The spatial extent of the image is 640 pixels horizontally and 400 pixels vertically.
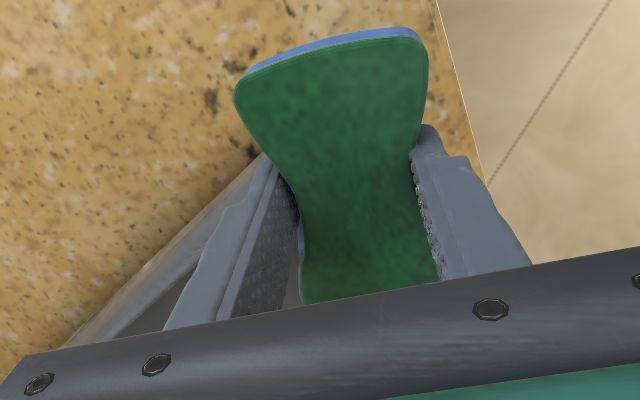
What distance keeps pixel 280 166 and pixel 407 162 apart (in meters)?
0.042

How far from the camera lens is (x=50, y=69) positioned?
36.2cm

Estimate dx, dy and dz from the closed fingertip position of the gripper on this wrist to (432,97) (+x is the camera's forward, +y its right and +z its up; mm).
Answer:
(167, 71, 64)

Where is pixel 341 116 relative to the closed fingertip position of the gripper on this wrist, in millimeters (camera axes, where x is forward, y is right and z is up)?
(-30, -5, 16)

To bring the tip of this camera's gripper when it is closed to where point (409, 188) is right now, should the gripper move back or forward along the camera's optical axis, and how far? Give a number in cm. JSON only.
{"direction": "back", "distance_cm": 2.4}

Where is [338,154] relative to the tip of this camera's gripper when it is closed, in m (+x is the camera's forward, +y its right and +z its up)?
(-0.025, -0.005, 0.004)

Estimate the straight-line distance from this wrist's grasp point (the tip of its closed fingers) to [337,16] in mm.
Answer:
187

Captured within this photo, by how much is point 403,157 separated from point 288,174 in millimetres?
39

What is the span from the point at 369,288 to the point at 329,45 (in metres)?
0.090

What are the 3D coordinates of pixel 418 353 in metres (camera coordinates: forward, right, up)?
(0.062, 0.013, -0.020)

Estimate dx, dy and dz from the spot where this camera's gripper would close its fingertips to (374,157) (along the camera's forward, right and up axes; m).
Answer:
(-0.026, 0.007, 0.003)

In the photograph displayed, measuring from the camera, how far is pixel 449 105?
0.353 meters

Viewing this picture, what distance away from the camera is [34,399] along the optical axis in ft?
0.244

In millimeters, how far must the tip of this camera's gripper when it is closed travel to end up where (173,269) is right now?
160

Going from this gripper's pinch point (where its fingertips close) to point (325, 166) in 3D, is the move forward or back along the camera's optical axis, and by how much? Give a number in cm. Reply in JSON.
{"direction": "back", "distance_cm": 2.3}

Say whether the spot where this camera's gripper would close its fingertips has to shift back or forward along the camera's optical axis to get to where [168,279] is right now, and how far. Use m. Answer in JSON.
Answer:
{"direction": "forward", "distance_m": 0.099}

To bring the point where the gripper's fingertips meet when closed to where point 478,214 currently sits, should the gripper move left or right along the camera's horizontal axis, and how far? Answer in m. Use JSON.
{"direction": "right", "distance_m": 0.025}

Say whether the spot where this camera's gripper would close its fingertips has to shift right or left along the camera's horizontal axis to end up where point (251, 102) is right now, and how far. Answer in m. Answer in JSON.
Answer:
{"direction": "left", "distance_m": 0.033}

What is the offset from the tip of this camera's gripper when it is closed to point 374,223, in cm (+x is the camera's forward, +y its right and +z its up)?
(-1.4, 0.8, -2.0)

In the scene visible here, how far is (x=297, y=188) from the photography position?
16.4 cm
